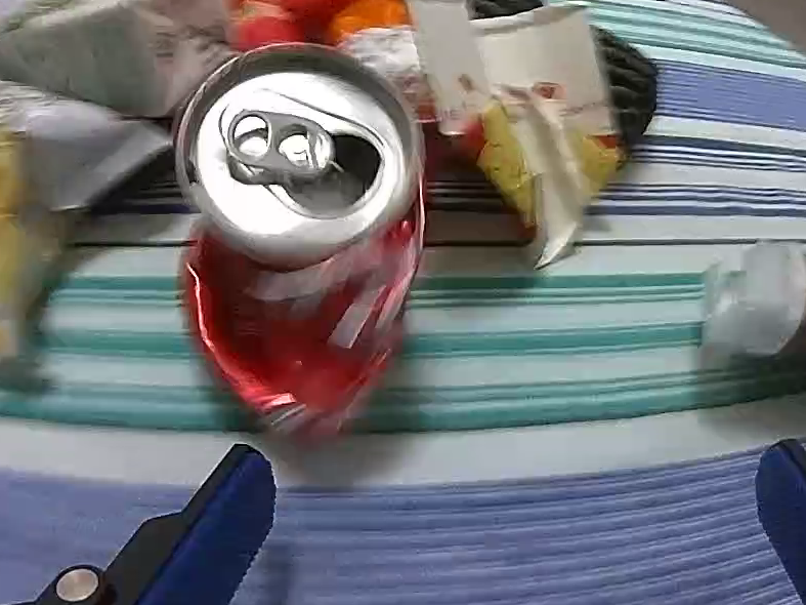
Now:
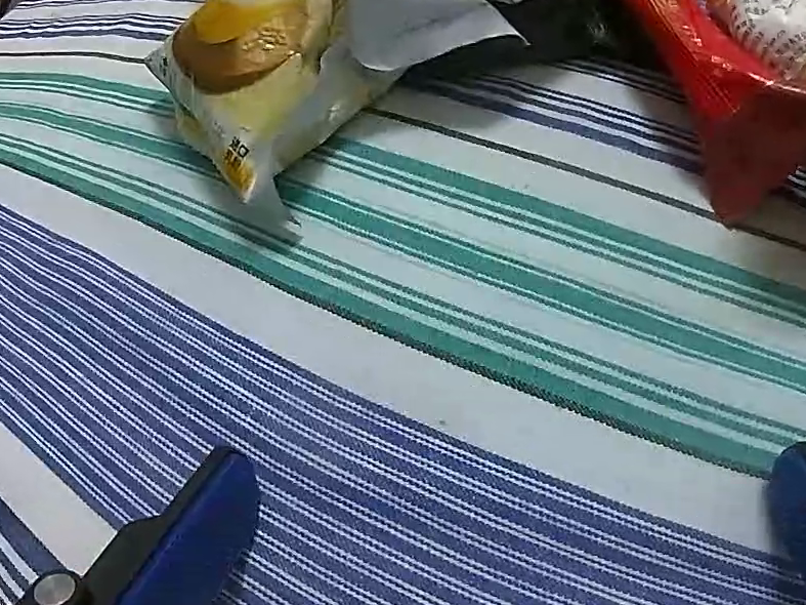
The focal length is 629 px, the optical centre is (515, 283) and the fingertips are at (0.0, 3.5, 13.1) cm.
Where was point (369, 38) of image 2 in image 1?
[53, 183]
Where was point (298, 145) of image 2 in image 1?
[28, 296]
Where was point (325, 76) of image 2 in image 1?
[30, 228]
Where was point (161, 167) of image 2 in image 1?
out of view
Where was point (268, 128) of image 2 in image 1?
[2, 290]
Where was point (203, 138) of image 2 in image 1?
out of view
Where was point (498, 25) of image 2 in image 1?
[155, 139]
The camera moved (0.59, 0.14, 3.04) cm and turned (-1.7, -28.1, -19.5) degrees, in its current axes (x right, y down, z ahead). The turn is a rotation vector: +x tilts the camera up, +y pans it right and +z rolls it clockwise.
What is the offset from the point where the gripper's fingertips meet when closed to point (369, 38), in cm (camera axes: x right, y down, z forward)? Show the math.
In image 1: (53, 183)
Lens distortion: too large to triangulate
Estimated depth ≈ 15.3 cm
Right of the camera ≈ -3.8 cm
Down from the camera ≈ -6.4 cm
From the fingertips = (right, down, depth) - fingertips = (-3.8, -6.4, 15.3) - (0.0, 3.5, 13.1) = (-3.8, -9.9, 2.2) cm
Between the fingers? no
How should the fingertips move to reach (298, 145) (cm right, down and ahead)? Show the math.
In image 1: (28, 296)
Lens distortion: too large to triangulate
Estimated depth ≈ 14.9 cm
Right of the camera ≈ -5.5 cm
Down from the camera ≈ -3.5 cm
From the fingertips = (right, down, depth) - fingertips = (-5.5, -3.5, 14.9) - (0.0, 3.5, 13.1) = (-5.5, -7.0, 1.8) cm
Between the fingers? no
